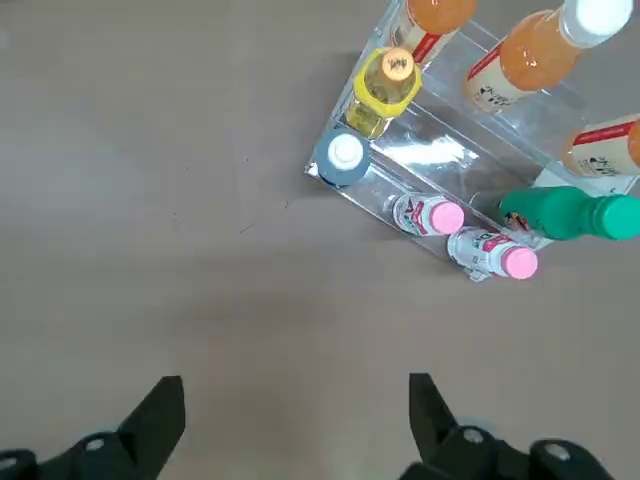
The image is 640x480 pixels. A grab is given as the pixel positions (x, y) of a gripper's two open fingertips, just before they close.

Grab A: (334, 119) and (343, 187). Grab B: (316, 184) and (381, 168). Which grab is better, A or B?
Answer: A

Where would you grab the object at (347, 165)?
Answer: [[338, 118], [345, 187]]

